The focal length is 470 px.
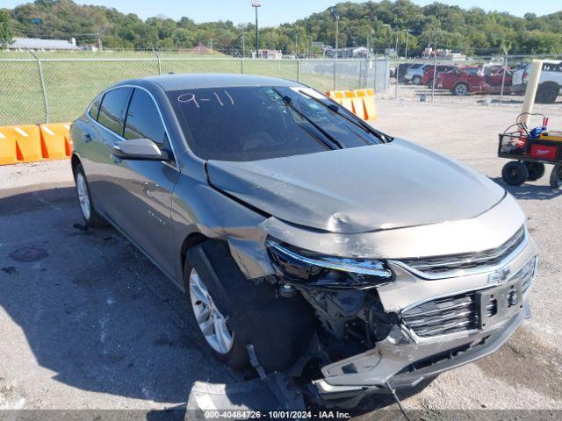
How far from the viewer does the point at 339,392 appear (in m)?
2.16

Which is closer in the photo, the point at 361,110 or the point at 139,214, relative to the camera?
the point at 139,214

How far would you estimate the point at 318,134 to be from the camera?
3633mm

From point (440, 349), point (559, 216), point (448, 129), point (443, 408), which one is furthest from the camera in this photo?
point (448, 129)

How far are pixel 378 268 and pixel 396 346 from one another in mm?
356

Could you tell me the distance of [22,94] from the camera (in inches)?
843

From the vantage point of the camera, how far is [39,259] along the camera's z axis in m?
4.74

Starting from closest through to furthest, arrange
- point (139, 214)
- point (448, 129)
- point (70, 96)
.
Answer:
point (139, 214)
point (448, 129)
point (70, 96)

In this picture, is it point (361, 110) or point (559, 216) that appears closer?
point (559, 216)

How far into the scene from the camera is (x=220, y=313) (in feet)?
8.75

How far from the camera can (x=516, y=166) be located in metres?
7.35

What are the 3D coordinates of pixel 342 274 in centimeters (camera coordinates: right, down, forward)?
(29, 30, 219)

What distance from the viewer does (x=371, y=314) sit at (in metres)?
2.17

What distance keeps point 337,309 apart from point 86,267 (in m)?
3.15

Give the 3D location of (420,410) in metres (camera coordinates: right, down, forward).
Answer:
(0.79, 1.14, 2.67)

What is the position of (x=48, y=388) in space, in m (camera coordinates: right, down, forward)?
(-1.42, 1.08, 2.88)

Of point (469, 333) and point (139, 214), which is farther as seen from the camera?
point (139, 214)

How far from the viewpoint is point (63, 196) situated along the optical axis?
6.99 m

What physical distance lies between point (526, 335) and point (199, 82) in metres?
3.23

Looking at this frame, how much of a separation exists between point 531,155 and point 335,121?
459 cm

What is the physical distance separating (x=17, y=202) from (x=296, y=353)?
5.73m

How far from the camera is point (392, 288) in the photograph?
212 cm

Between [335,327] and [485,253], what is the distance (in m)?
0.81
